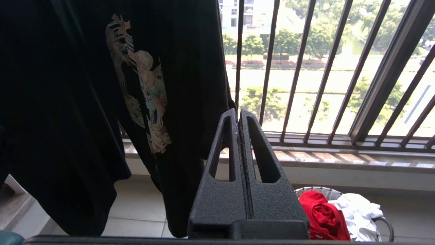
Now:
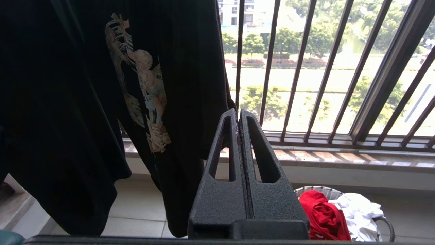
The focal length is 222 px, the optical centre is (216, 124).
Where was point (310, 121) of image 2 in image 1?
[309, 122]
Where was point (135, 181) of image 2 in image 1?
[135, 182]
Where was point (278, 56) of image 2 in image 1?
[277, 58]
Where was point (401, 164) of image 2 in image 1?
[400, 165]
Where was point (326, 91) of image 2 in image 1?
[325, 92]
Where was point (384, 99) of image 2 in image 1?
[383, 99]
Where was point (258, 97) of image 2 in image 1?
[257, 98]
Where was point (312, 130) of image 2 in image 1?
[312, 131]
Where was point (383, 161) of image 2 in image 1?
[382, 162]
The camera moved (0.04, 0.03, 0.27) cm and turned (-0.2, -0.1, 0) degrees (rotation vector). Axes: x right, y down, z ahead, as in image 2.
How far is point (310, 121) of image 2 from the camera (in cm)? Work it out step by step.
Same point in image 1: (309, 122)
Lens distortion: small
Corrected for the turn = (309, 122) rotated by (0.2, 0.1, 0) degrees = (309, 121)
Shift in x = 309 − 310 = -1 px, too small to triangulate
Estimated depth ≈ 111.7 cm
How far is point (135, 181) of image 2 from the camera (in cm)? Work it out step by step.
Same point in image 1: (135, 182)
Lens distortion: small
Corrected for the turn = (135, 182) rotated by (0.2, 0.1, 0) degrees = (136, 181)
Shift in x = 136 − 135 = 1 px, too small to triangulate
Estimated depth ≈ 137.4 cm
